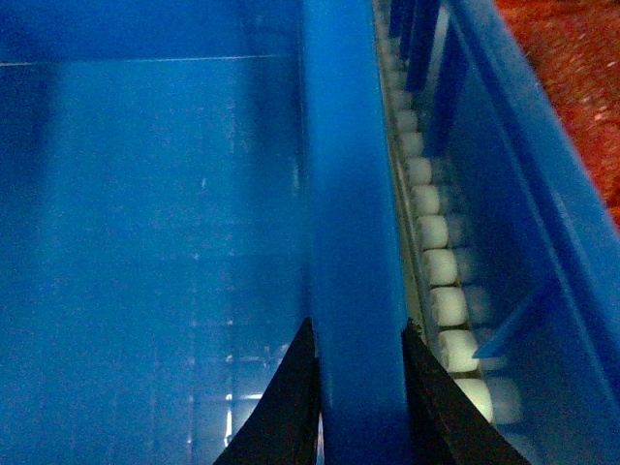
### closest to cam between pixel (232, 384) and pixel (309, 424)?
Pixel (309, 424)

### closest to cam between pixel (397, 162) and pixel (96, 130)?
Pixel (96, 130)

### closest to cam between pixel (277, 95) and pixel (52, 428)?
Pixel (52, 428)

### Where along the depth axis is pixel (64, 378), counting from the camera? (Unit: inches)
8.4 in

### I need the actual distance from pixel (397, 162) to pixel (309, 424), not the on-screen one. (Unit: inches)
10.7 in

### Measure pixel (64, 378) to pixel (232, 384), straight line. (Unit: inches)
3.7 in

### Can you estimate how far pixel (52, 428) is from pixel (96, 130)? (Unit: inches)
7.2 in

